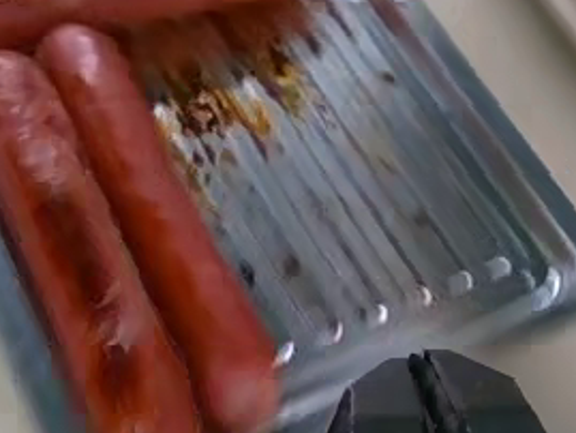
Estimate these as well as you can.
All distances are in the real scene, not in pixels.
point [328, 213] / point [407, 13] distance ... 8.7 cm
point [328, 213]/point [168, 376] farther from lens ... point [328, 213]
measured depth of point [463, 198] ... 24.9 cm
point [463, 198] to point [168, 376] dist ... 11.2 cm
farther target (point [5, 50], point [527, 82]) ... point [527, 82]
